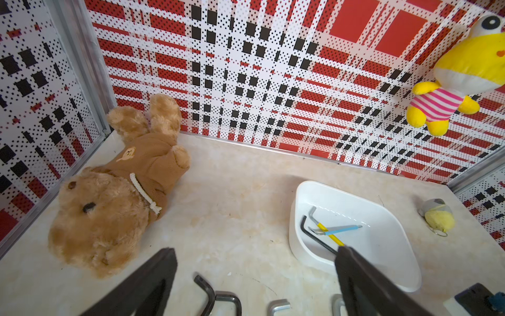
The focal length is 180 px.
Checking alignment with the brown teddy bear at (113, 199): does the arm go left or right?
Left
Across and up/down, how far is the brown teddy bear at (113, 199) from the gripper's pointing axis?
Left by 19.8 centimetres / down by 7.5 centimetres
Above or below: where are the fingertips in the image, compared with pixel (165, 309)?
Above
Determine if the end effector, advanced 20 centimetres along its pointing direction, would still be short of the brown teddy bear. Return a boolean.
False
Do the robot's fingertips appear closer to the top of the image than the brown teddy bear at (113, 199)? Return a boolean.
False
